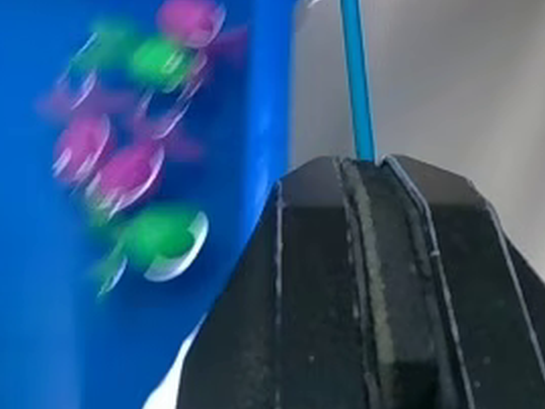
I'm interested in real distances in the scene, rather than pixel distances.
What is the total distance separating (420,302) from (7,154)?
238 mm

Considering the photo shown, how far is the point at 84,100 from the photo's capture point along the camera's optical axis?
278 mm

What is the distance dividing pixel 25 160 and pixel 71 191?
0.022 meters

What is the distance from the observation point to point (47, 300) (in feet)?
0.823

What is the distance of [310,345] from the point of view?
60 mm

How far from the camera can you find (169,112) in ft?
0.891

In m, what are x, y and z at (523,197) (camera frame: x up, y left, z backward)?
(0.003, -0.088, -0.273)

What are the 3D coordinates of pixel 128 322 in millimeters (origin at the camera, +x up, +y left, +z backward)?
(-36, 43, -243)

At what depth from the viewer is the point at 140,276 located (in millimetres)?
249

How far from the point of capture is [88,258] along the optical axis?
0.838 feet

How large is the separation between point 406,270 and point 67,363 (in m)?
0.195

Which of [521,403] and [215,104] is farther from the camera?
[215,104]

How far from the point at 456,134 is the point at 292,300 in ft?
0.777

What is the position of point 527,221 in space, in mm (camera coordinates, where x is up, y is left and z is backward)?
(-6, -88, -268)

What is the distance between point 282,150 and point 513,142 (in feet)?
0.396

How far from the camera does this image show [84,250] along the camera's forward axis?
0.257 m

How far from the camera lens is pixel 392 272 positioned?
65mm

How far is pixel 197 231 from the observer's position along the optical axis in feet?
0.811
